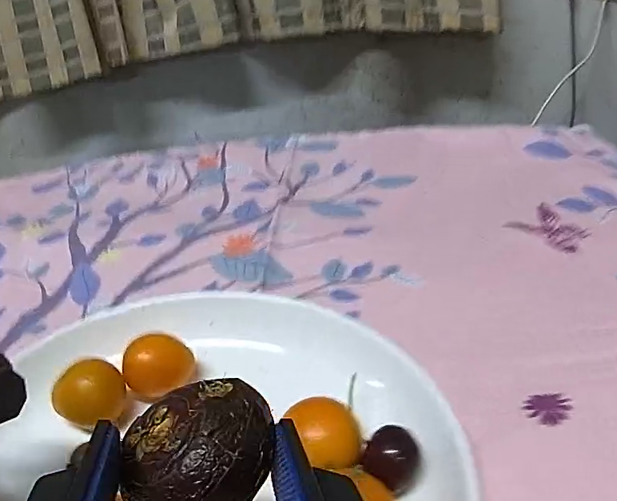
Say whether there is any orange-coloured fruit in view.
Yes, there is.

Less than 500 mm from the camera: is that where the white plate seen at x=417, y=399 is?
Yes

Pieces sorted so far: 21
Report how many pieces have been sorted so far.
21 pieces have been sorted so far.

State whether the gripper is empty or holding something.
Holding something.

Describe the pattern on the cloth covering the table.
It has branches with blue leaves, along with flowers and a bird, on a pink background.

